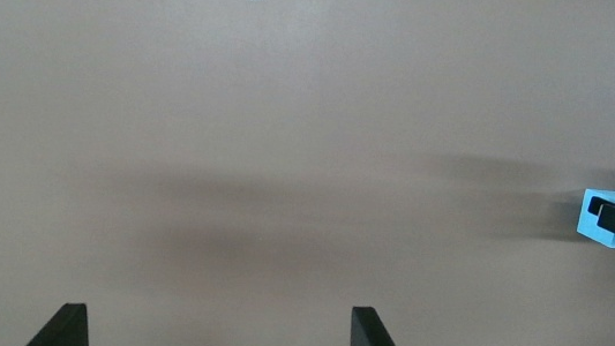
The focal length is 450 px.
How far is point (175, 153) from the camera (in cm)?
60.0
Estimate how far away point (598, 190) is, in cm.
59.2
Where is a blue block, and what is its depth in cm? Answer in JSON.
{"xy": [595, 226], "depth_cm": 56.8}
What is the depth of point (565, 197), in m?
0.596
